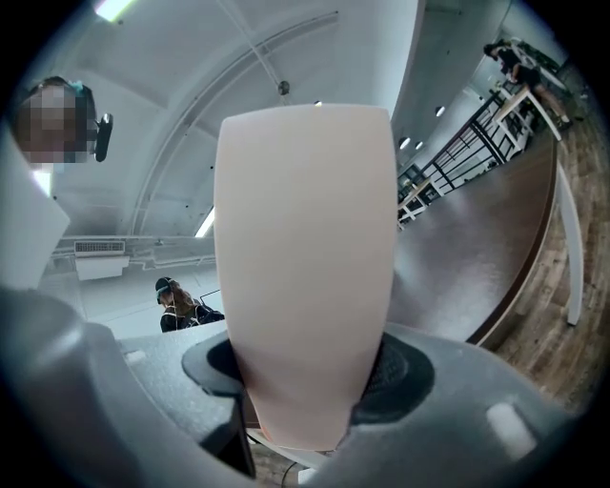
How long would a straight line from point (190,259) to point (171,244) be in cm? Digits only.
79
How long would a straight line from point (210,267) to point (217,296) be in cm? Digits only.
181
How long would a straight line from point (198,259) to point (186,206) be in cm? Digits only.
136
Point (171,244) vs point (408,294), which is nearer the lens?
point (408,294)
